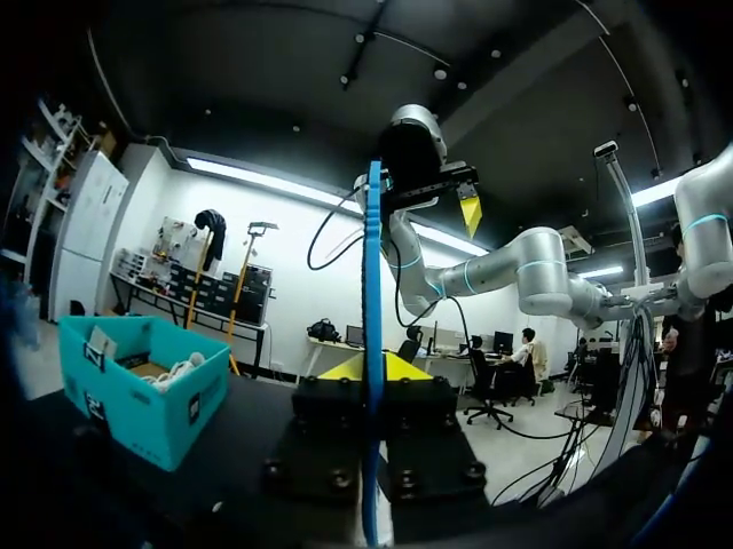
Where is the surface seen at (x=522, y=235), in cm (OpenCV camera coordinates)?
(32.7, -7.4, 44.8)

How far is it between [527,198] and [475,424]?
3442mm

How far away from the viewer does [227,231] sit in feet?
9.198

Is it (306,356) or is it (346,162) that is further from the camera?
(346,162)

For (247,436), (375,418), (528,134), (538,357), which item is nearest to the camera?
(375,418)

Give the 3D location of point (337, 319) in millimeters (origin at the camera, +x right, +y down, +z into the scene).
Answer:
(-456, 665, 3102)

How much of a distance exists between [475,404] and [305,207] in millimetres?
3798

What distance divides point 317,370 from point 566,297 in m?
3.120

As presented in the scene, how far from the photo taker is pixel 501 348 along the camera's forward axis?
355.6 cm

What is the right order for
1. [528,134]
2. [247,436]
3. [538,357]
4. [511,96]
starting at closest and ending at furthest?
[247,436]
[511,96]
[528,134]
[538,357]

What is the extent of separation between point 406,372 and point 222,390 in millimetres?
638

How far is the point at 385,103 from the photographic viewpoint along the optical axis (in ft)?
7.573

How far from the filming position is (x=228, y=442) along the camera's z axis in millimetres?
320

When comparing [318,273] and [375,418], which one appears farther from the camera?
[318,273]

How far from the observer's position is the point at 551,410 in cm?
238.9

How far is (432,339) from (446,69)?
3269mm

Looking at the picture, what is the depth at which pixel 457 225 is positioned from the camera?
374.9cm

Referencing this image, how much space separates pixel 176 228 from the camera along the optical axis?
8.367ft

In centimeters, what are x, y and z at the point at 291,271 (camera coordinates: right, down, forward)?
(-104.5, 3.4, 301.6)

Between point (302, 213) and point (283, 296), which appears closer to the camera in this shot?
point (283, 296)

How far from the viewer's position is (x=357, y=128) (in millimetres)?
2769

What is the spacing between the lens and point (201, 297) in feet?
7.442

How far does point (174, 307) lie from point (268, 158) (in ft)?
8.034
